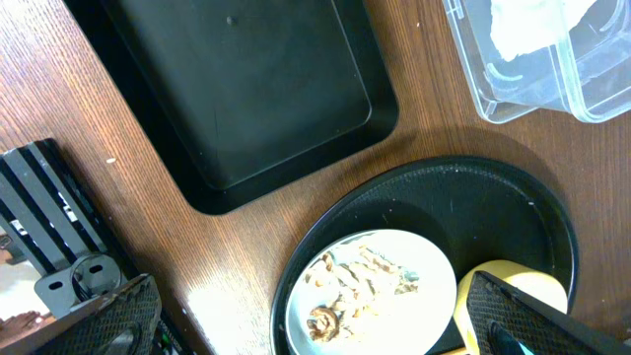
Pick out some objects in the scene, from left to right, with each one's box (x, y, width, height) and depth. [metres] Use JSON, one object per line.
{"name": "black rectangular tray", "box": [65, 0, 333, 214], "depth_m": 0.279}
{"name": "black round tray", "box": [271, 157, 307, 197], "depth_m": 0.348}
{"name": "white plate", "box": [285, 230, 171, 125], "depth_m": 0.359}
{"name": "clear plastic container", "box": [444, 0, 187, 123], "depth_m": 0.314}
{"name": "yellow cup", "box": [454, 260, 114, 95], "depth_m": 0.329}
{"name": "white paper towel", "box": [491, 0, 105, 61], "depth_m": 0.259}

